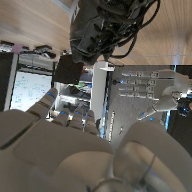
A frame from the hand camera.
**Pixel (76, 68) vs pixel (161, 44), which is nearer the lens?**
Pixel (161, 44)

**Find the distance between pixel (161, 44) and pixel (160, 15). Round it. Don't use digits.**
Eighteen centimetres

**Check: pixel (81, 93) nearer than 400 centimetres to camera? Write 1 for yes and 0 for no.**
1

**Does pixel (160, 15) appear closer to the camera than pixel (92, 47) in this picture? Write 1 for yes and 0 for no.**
0

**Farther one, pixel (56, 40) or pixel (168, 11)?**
Pixel (56, 40)

